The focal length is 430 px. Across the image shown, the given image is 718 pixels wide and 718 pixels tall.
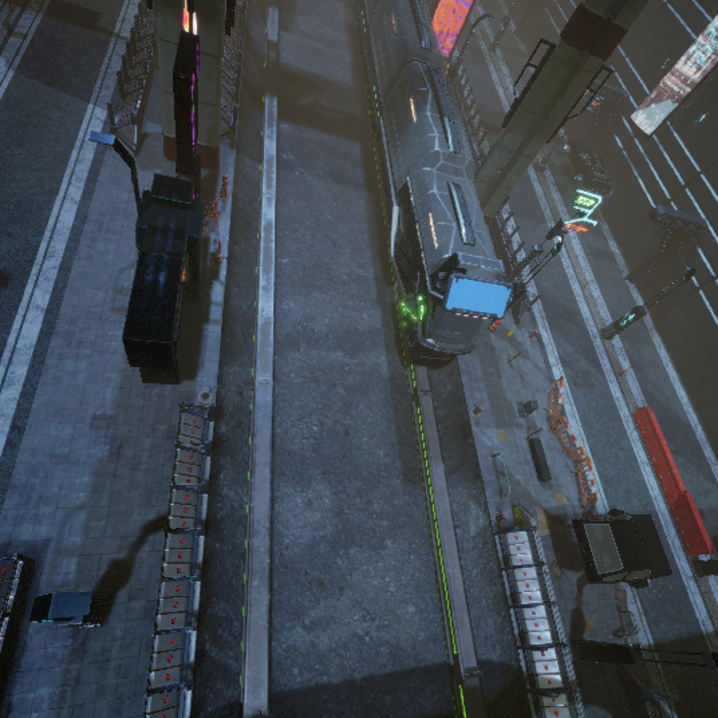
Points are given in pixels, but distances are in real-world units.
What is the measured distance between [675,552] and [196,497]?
19601mm

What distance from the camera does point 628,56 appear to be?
98.8 ft

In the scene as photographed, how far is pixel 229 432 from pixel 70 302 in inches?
268

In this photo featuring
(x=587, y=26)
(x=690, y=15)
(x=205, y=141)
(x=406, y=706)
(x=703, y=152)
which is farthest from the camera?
(x=690, y=15)

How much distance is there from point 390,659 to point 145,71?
85.4 ft

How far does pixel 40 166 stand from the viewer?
17457mm

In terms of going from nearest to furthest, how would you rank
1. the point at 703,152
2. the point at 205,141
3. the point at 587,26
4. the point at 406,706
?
1. the point at 406,706
2. the point at 587,26
3. the point at 205,141
4. the point at 703,152

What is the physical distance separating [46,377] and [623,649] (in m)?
19.5

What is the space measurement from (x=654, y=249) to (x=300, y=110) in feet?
76.3

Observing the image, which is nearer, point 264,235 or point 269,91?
point 264,235

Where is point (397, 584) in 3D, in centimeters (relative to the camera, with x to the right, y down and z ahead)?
(136, 790, 1446)

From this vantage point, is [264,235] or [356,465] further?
[264,235]

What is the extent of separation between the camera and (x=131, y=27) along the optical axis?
2147 cm

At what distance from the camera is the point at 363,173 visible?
83.9 ft

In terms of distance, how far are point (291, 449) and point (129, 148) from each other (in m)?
14.6

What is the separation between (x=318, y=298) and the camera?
19.8 m

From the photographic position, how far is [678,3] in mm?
26564

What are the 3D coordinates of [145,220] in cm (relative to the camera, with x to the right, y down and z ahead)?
(-634, -409, 1344)

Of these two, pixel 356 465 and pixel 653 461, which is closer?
pixel 356 465

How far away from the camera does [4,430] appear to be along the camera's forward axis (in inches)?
492

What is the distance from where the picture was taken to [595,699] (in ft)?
43.9

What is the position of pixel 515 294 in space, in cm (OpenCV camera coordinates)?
(708, -288, 1917)

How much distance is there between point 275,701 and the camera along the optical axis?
11.9 meters
